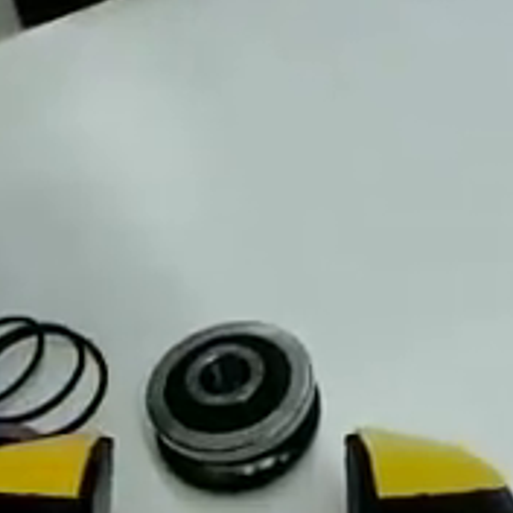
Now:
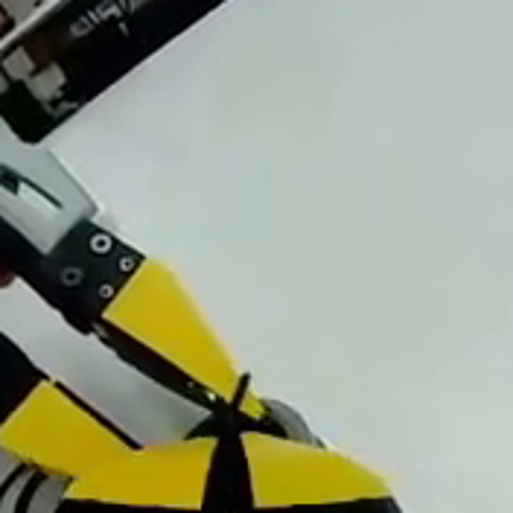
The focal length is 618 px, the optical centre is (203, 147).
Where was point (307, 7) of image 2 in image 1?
out of view
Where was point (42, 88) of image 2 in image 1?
out of view
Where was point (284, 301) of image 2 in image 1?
[284, 237]
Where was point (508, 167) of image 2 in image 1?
out of view
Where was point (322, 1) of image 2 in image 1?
out of view
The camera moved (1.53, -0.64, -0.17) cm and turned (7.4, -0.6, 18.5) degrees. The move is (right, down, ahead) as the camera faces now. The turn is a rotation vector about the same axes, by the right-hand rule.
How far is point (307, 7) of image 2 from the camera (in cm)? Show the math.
Match in image 1: out of view, so can't triangulate
Estimated depth: about 50.2 cm
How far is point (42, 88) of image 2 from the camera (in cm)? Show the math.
Match in image 1: out of view, so can't triangulate
Estimated depth: about 415.6 cm
